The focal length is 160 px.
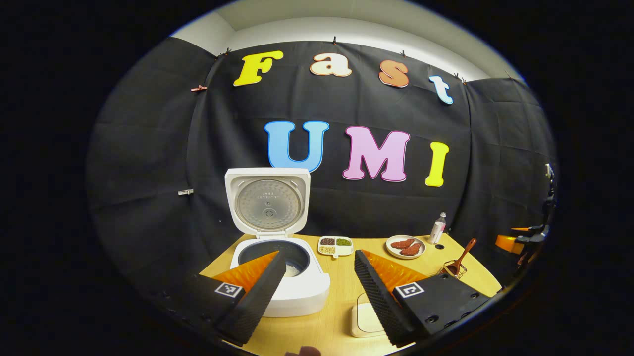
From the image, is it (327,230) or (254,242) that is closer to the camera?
(254,242)

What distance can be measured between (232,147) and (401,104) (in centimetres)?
98.9

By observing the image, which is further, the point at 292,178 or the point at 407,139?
the point at 407,139

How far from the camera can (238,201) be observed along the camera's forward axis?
42.1cm

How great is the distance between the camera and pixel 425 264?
46.5cm

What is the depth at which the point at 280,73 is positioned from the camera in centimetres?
69.8

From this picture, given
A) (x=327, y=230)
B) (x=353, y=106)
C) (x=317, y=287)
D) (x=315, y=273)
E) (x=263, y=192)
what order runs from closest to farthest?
(x=317, y=287) → (x=315, y=273) → (x=263, y=192) → (x=353, y=106) → (x=327, y=230)

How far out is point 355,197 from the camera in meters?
0.794

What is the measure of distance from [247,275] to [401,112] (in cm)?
95.9

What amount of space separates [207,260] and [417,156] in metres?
1.522

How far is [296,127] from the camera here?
2.462 ft

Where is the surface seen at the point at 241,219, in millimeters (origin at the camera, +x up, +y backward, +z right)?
(-137, -440, -239)

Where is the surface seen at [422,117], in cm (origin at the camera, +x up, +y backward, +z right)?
(41.9, -71.1, 61.1)

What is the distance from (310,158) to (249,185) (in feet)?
1.367

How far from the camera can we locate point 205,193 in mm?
784

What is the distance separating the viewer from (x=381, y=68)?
26.40 inches

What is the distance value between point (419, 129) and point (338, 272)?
0.907 m

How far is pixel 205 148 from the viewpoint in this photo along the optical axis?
0.759 m

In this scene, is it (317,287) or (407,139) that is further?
(407,139)

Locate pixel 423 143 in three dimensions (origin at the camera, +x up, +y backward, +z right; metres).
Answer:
(0.241, -0.736, 0.601)

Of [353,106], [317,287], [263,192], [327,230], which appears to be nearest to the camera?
[317,287]

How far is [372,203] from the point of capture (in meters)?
0.795

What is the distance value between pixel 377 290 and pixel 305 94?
89.0cm
